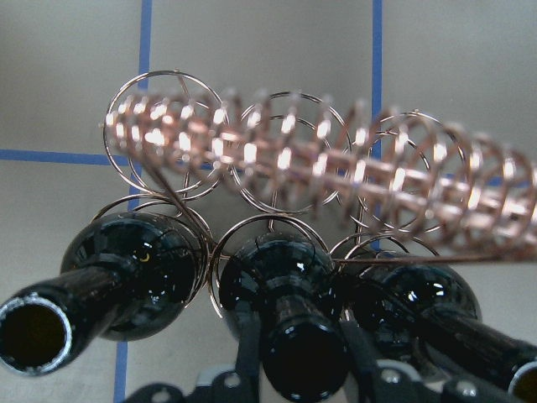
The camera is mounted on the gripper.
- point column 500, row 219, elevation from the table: 0.24 m
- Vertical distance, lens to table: 0.38 m
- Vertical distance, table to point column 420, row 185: 0.21 m
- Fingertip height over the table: 0.22 m
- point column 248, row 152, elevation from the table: 0.22 m
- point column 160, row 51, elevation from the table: 0.00 m
